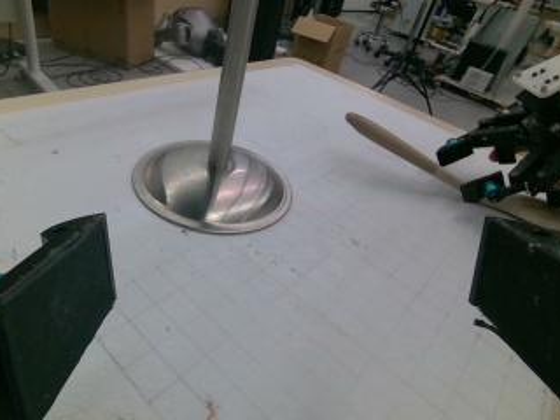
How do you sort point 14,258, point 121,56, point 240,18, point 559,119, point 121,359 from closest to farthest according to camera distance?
1. point 121,359
2. point 14,258
3. point 240,18
4. point 559,119
5. point 121,56

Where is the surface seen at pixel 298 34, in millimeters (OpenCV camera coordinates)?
(122, -1213, 2626)

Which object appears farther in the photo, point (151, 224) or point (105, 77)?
point (105, 77)

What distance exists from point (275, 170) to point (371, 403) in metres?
0.239

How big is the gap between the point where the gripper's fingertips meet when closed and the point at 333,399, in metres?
0.147

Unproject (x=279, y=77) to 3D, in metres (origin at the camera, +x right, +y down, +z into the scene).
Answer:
(-0.003, -0.225, 0.649)

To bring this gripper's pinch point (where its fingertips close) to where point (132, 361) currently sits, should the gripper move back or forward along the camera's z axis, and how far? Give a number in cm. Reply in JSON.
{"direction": "forward", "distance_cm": 9.0}

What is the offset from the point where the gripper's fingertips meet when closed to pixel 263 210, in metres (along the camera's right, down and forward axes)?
(-0.017, -0.007, 0.222)

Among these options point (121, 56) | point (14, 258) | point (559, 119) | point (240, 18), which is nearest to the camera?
point (14, 258)

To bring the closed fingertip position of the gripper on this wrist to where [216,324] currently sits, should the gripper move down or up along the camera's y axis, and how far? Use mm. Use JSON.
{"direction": "down", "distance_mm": 65}

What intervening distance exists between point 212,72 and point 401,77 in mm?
2798

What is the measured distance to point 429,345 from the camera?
0.875 feet

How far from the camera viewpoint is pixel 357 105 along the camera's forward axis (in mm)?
627

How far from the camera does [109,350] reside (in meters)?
0.205

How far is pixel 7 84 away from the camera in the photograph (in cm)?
166.3

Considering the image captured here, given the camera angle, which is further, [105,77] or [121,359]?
[105,77]

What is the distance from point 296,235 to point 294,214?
0.029 metres

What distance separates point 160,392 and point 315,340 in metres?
0.101

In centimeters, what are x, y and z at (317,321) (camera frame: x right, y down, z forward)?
(2.5, 7.5, 25.9)

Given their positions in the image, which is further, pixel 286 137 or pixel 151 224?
pixel 286 137

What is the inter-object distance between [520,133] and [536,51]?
4102 millimetres

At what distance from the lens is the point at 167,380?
7.94 inches

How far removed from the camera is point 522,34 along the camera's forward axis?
3276 millimetres

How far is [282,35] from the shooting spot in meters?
3.261

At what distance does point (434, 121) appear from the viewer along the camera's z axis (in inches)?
25.75

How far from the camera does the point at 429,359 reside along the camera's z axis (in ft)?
0.843

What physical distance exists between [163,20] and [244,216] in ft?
8.269
